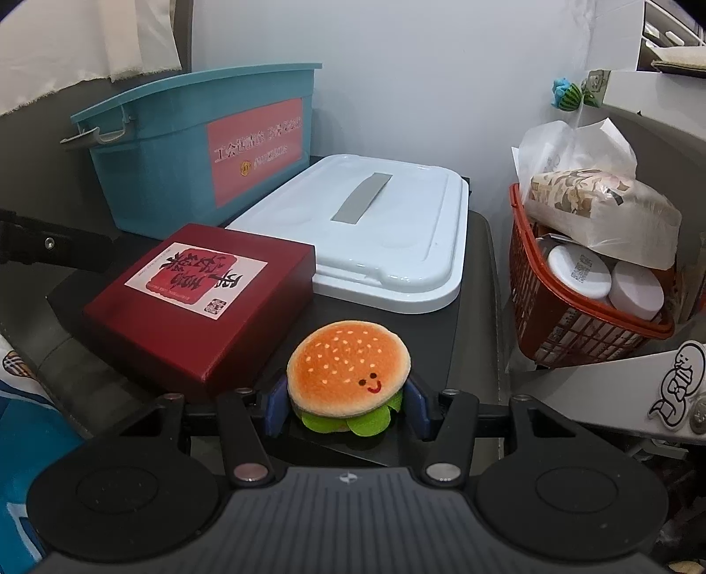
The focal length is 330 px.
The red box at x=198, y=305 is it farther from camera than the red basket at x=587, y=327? No
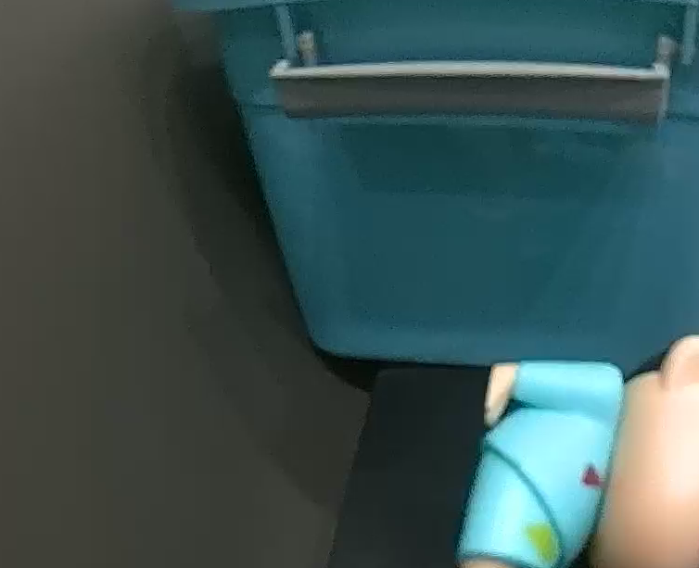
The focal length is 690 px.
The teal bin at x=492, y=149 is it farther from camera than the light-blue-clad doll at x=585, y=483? Yes
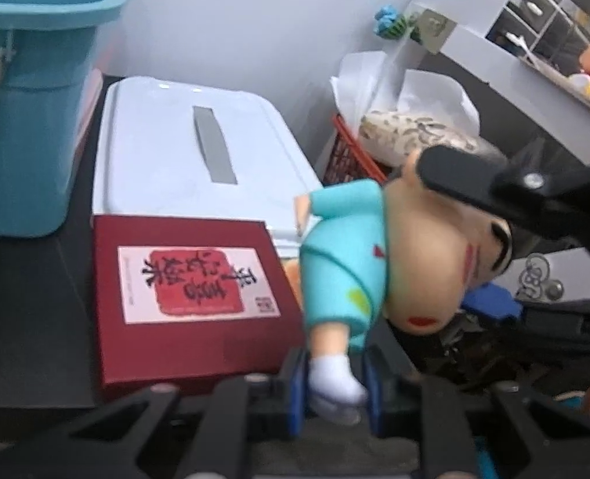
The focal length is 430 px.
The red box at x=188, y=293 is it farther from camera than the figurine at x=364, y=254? Yes
